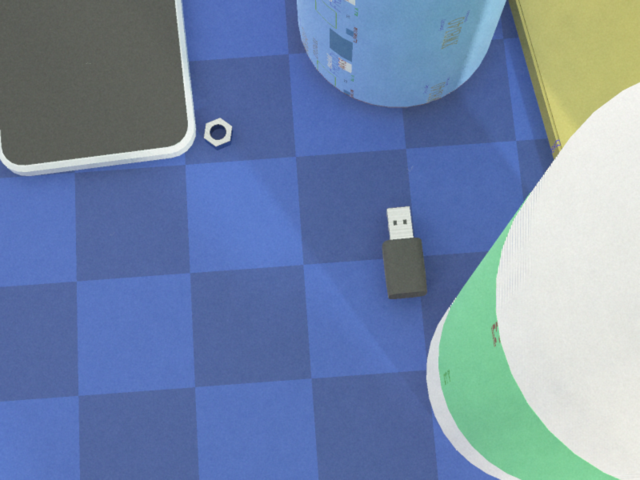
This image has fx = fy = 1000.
The estimated distance from the nut near (214, 126) to the plug near (403, 257) is 0.09 m.
The distance of the point at (116, 153) from the point at (146, 90) is about 0.03 m.
The range from the camera to the nut near (214, 126) is 0.37 m.
Along the camera's viewing axis, the plug near (403, 257) is 0.35 m out.
The vector from the point at (455, 443) to the point at (561, 454) has a length of 0.13 m.
The range from the camera to the point at (455, 443) is 0.34 m.
The point at (116, 153) lies at roughly 0.36 m from the camera.
Between the point at (561, 454) and the point at (517, 471), the one that lies farther from the camera is the point at (517, 471).
